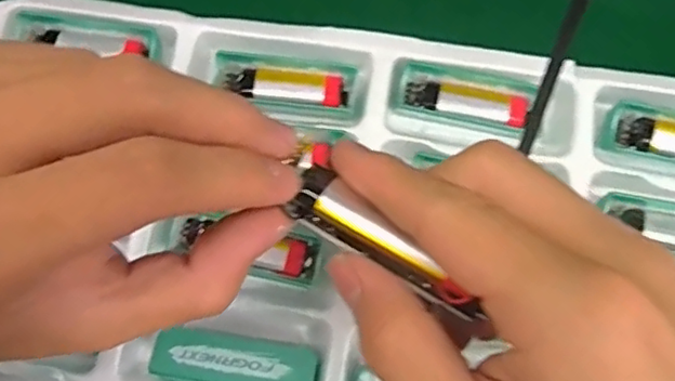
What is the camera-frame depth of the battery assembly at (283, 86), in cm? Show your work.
Opposite edges: (225, 77), (344, 92)
Actual size across the view ~ 6.7 cm
Apparent size = sqrt((344 - 225)**2 + (92 - 77)**2) = 120 px
Focal length ~ 660 px
Distance = focal length * actual size / apparent size = 660 * 6.7 / 120 = 36.9 cm
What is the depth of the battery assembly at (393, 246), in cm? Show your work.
Opposite edges: (295, 197), (485, 314)
Actual size across the view ~ 6.0 cm
Apparent size = sqrt((485 - 295)**2 + (314 - 197)**2) = 223 px
Distance = focal length * actual size / apparent size = 660 * 6.0 / 223 = 17.8 cm
